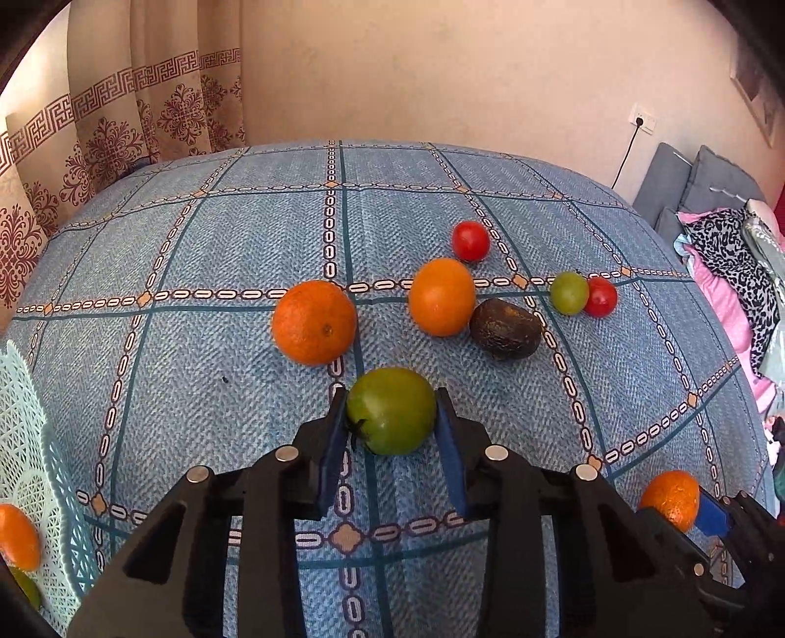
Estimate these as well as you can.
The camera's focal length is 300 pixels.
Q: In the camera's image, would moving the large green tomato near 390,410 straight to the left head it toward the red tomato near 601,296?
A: No.
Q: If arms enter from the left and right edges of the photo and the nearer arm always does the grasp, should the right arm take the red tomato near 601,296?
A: Yes.
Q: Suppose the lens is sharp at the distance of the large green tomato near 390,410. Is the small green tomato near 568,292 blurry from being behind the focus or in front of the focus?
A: Behind the focus.
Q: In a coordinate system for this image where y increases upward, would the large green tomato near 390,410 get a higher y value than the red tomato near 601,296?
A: No.
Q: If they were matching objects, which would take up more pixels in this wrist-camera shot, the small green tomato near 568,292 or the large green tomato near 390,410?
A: The large green tomato.
